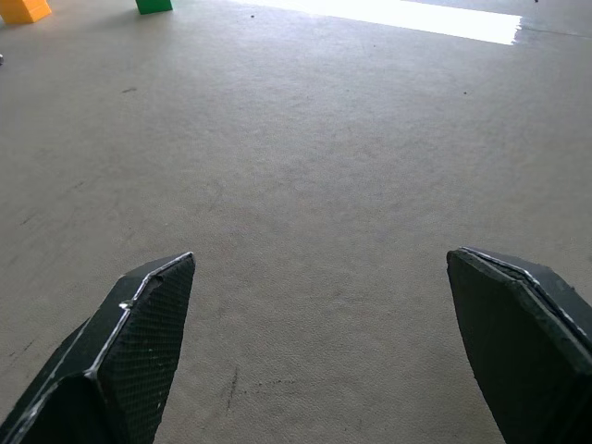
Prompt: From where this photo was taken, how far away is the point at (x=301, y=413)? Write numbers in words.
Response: Four inches.

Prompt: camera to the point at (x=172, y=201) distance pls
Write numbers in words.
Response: Six inches.

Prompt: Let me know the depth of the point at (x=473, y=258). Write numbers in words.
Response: Three inches.

